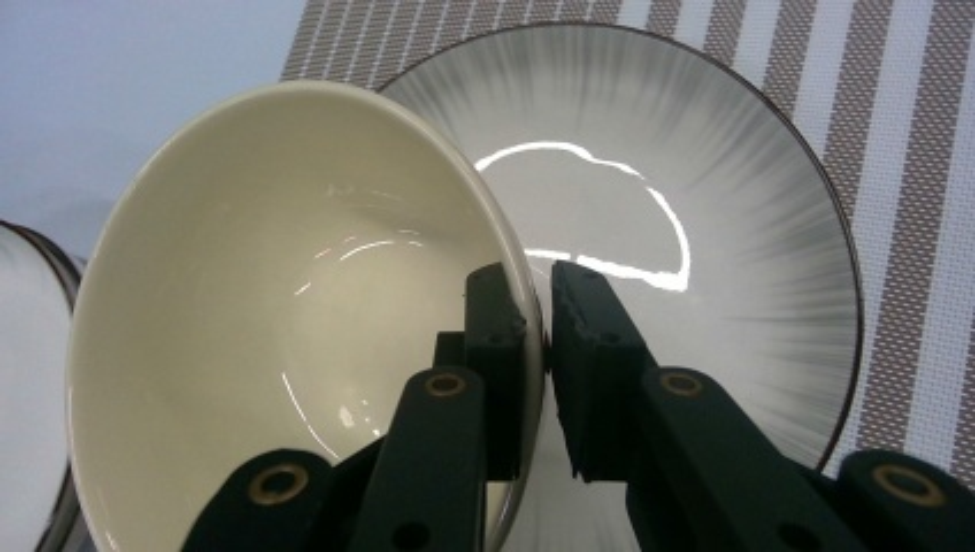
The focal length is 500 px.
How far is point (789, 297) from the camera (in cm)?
14.4
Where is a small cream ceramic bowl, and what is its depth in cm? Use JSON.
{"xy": [306, 224], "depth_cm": 15.7}
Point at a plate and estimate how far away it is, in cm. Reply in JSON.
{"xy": [651, 171], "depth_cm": 17.0}
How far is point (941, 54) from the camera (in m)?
0.161
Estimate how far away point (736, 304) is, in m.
0.154
